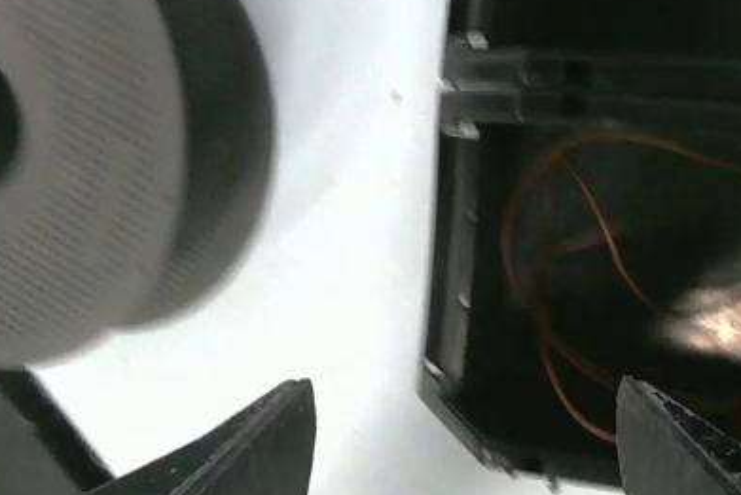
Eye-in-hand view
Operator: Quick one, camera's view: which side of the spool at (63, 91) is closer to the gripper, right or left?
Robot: Right.
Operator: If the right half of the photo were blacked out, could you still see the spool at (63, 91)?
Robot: Yes.
